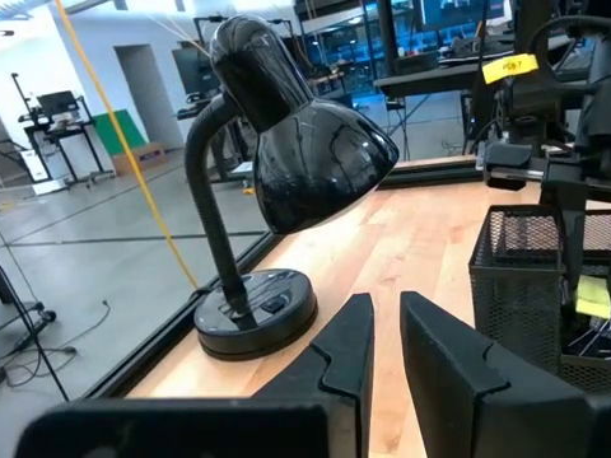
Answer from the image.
Prompt: My fingers vs the clips @ (610,333): how far apart, left to right? Answer in a sentence.
Response: The arm's lateral step to align the jaws with the clips @ (610,333) is 17 centimetres right.

Prompt: How far back from the lens is the clips @ (610,333)? Answer in a sentence.
Response: The depth of the clips @ (610,333) is 27 centimetres.

Prompt: Tell me whether the hand should shift up or down, as the wrist camera sees it, to point at the clips @ (610,333). Answer in a sentence.
Response: Aiming the end effector at the clips @ (610,333) requires, in the camera image, a move down.

